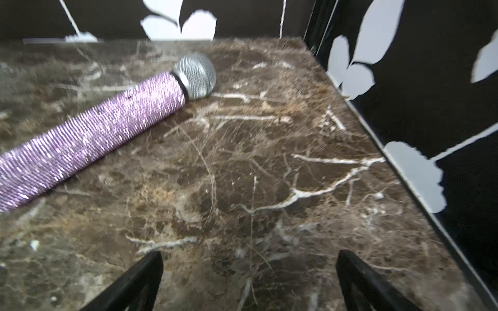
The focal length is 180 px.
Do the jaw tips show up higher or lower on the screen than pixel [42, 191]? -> Lower.
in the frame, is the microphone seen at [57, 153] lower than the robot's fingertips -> No.
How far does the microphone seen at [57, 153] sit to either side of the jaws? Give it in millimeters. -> 166 mm left.
